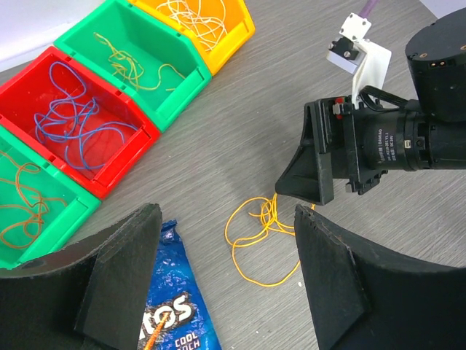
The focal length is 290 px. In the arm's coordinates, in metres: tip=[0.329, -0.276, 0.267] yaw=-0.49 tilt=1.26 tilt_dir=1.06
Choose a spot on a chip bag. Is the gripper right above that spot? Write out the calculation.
Chip bag: pixel (188, 329)
Going straight down, the gripper lands at: (220, 260)
Gap right in the image ≈ -0.036 m
Gap up in the image ≈ -0.079 m
Image right, in the arm's axes = (cos(yaw), sin(yaw)) = (cos(-0.49), sin(-0.49)) = (0.882, -0.471)
Image up, in the arm's axes = (-sin(yaw), cos(yaw)) = (0.471, 0.882)
Move = gap right · image right + gap up · image up = -0.036 · (0.882, -0.471) + (-0.079) · (0.471, 0.882) = (-0.069, -0.053) m
Target = tip + move = (0.329, -0.276) + (-0.069, -0.053) = (0.260, -0.329) m
Distance to move = √((-0.069)² + (-0.053)²) = 0.087 m
Lined up (within 0.02 m)? 0.087 ≥ 0.02, so no
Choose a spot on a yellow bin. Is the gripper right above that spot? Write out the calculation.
Yellow bin: pixel (219, 28)
Going straight down, the gripper lands at: (220, 260)
Gap right in the image ≈ -0.005 m
Gap up in the image ≈ 0.378 m
Image right, in the arm's axes = (cos(yaw), sin(yaw)) = (cos(-0.49), sin(-0.49)) = (0.882, -0.471)
Image up, in the arm's axes = (-sin(yaw), cos(yaw)) = (0.471, 0.882)
Move = gap right · image right + gap up · image up = -0.005 · (0.882, -0.471) + 0.378 · (0.471, 0.882) = (0.174, 0.336) m
Target = tip + move = (0.329, -0.276) + (0.174, 0.336) = (0.503, 0.060) m
Distance to move = √(0.174² + 0.336²) = 0.378 m
Lined up (within 0.02 m)? 0.378 ≥ 0.02, so no
